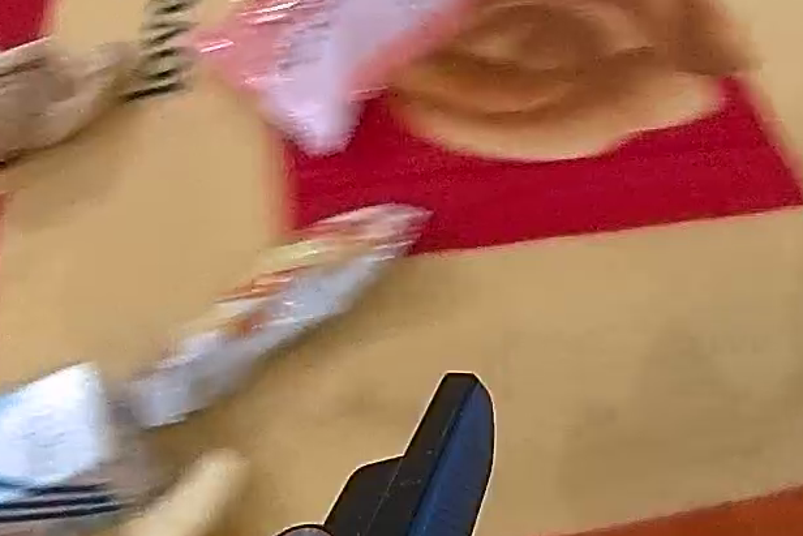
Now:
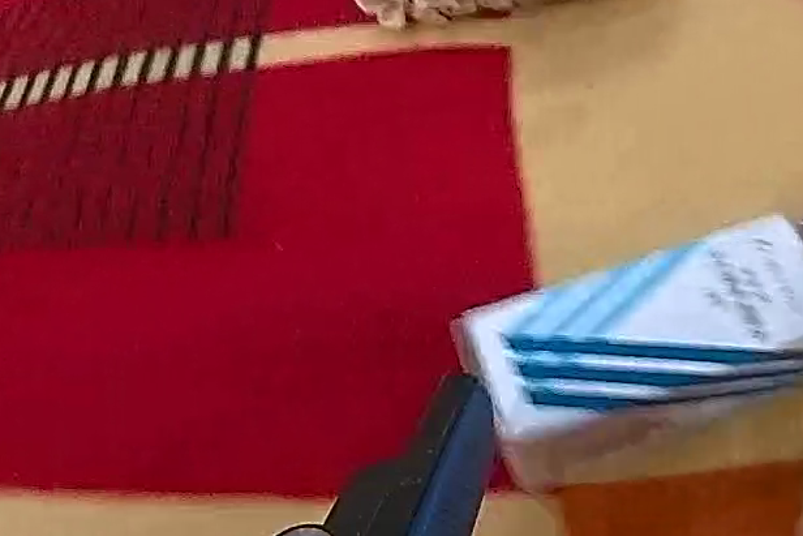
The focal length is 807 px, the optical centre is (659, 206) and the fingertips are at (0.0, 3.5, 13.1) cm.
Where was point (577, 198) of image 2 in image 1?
[21, 333]
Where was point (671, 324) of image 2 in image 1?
out of view
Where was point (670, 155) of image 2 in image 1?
[85, 293]
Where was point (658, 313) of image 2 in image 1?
out of view
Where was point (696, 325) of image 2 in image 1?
[3, 461]
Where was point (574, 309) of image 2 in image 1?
out of view
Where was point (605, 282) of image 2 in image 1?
out of view
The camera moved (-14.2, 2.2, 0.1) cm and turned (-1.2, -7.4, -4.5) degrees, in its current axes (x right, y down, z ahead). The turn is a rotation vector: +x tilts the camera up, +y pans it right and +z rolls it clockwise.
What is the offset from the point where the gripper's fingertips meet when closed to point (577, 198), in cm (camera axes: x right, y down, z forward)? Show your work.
In image 1: (21, 333)
Lens distortion: too large to triangulate
Depth by eye ≈ 19.5 cm
Right of the camera = (x - centre x) × depth / focal length = (577 - 659) × 19.5 / 807 = -2.0 cm
Down from the camera = (y - centre y) × depth / focal length = (198 - 206) × 19.5 / 807 = -0.2 cm
From the fingertips = (right, down, depth) - fingertips = (-2.0, -0.2, 19.5) - (0.0, 3.5, 13.1) = (-2.0, -3.7, 6.4) cm
Between the fingers? no
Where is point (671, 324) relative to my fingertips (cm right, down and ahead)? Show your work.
In image 1: out of view, so can't triangulate
Depth by eye ≈ 15.0 cm
Right of the camera = (x - centre x) × depth / focal length = (671 - 659) × 15.0 / 807 = 0.2 cm
Down from the camera = (y - centre y) × depth / focal length = (324 - 206) × 15.0 / 807 = 2.2 cm
From the fingertips = (right, down, depth) - fingertips = (0.2, 2.2, 15.0) - (0.0, 3.5, 13.1) = (0.2, -1.3, 1.9) cm
Between the fingers? no
